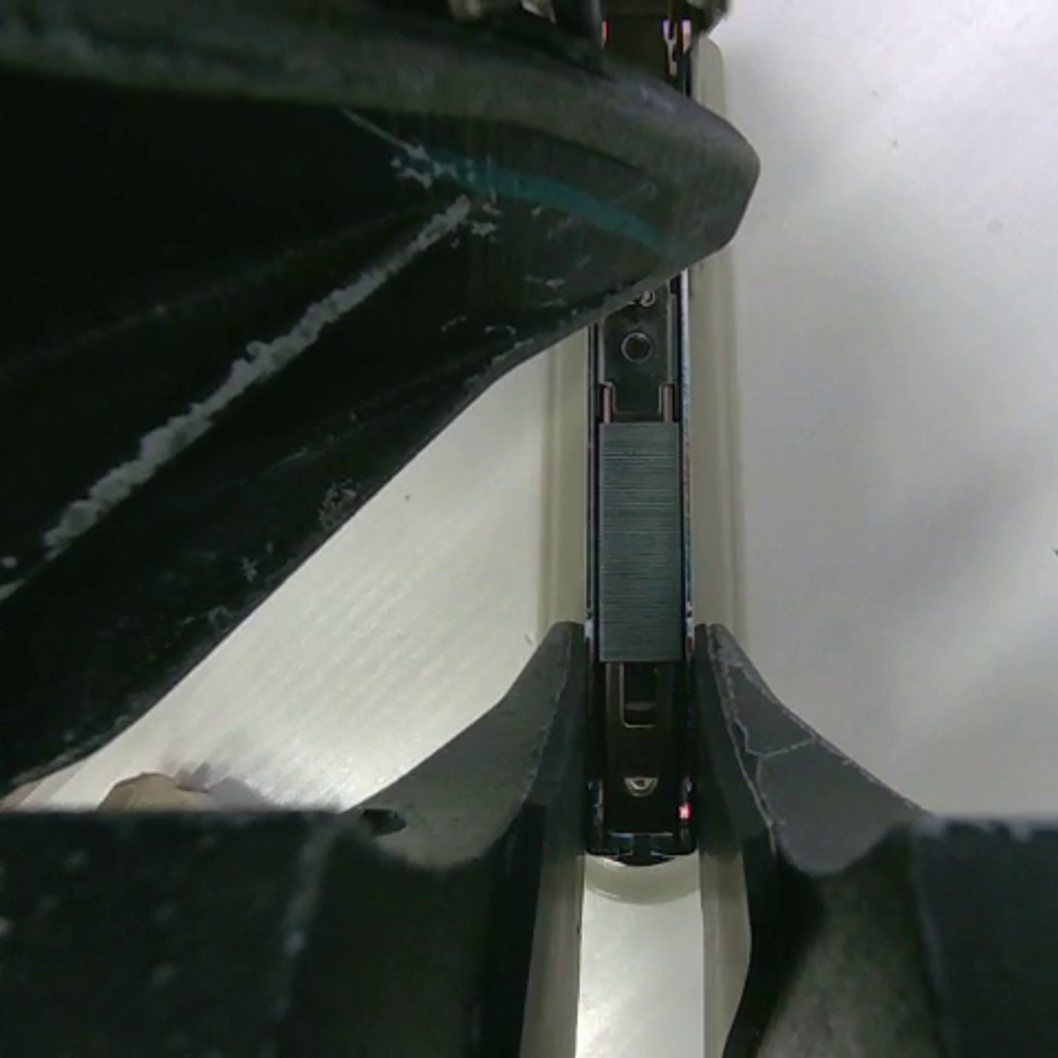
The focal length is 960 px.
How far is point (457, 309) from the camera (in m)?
0.07
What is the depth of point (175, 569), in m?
0.07
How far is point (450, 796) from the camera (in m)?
0.08
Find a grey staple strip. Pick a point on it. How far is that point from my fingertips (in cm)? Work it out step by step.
Where the fingertips would meet: at (641, 640), depth ≈ 15.0 cm
Grey staple strip: at (640, 446), depth ≈ 13.5 cm
Ahead = object depth - fingertip depth = 13.5 - 15.0 = -1.5 cm
Right of the fingertips ≈ 0.0 cm
Down from the fingertips ≈ -2.9 cm
Total distance = sqrt(ahead^2 + right^2 + down^2) = sqrt((-1.5)^2 + 0.0^2 + (-2.9)^2) = 3.3 cm
